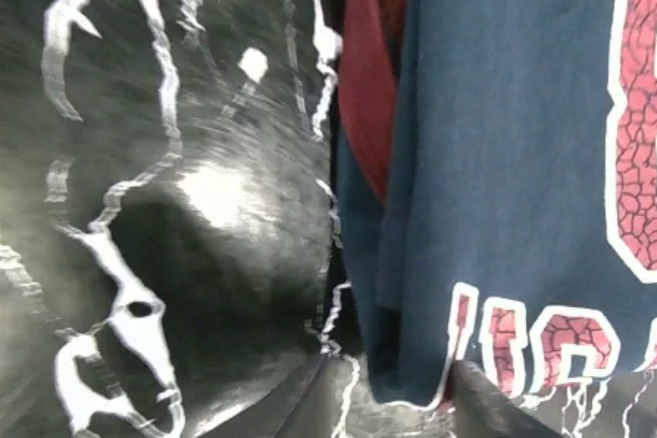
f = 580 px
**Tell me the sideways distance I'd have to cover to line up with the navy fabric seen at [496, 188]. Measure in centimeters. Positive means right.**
2.7

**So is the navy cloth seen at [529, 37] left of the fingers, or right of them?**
right

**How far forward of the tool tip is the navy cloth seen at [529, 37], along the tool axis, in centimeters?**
6.3

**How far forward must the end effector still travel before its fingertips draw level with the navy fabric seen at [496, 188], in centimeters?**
3.6

